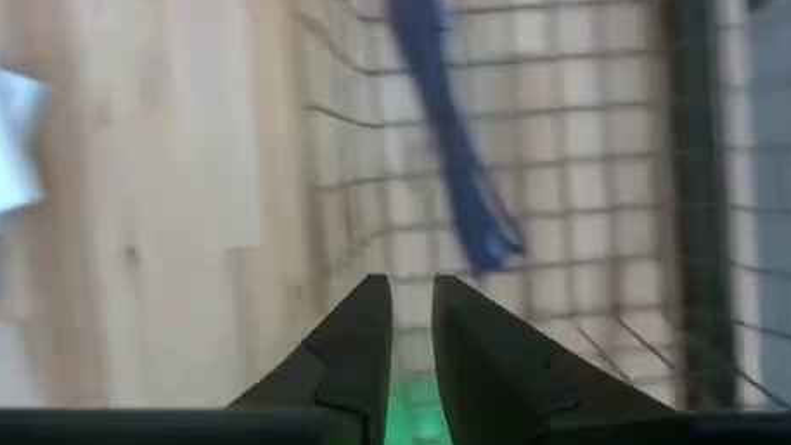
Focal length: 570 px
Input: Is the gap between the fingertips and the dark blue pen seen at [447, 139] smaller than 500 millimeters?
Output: yes
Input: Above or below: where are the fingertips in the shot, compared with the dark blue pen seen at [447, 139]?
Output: below
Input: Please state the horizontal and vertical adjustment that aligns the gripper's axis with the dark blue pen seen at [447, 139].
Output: 36 millimeters to the right; 22 millimeters down
